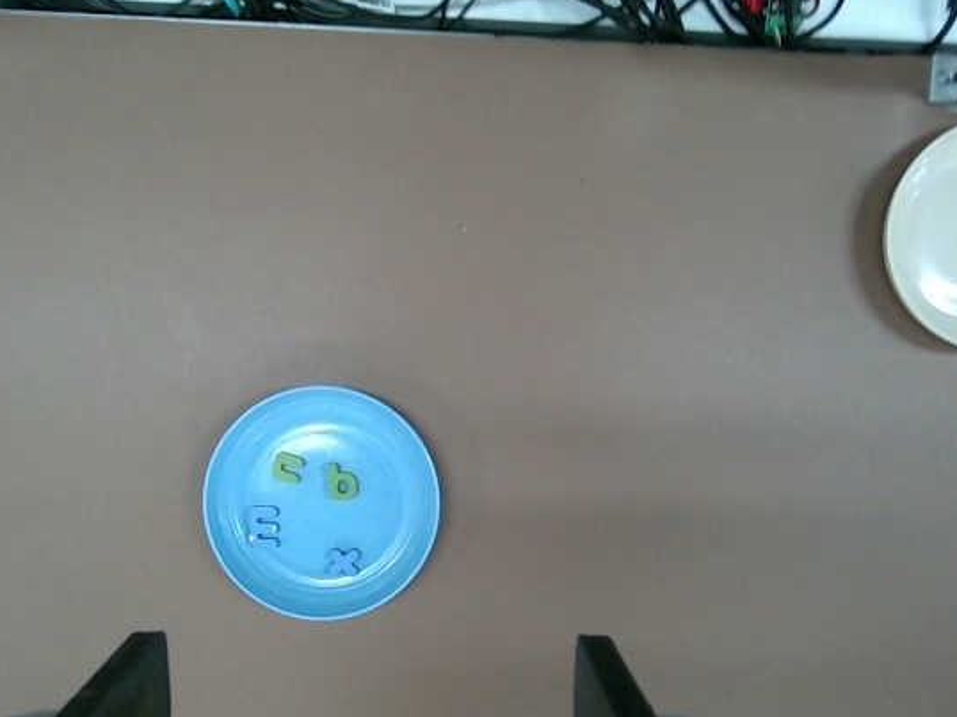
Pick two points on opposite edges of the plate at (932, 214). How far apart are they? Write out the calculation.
Actual span ≈ 15.8 cm
Opposite edges: (931, 145), (931, 330)
Span in the image = 330 − 145 = 185 px
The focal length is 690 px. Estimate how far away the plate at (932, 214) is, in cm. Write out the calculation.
Depth = focal length × actual span / span in the image = 690 × 15.8 / 185 = 58.9 cm
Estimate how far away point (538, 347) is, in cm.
60.4
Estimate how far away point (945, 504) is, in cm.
61.8
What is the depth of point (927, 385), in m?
0.612
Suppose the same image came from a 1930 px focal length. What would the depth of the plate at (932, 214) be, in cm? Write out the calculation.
Depth = focal length × actual span / span in the image = 1930 × 15.8 / 185 = 164.8 cm
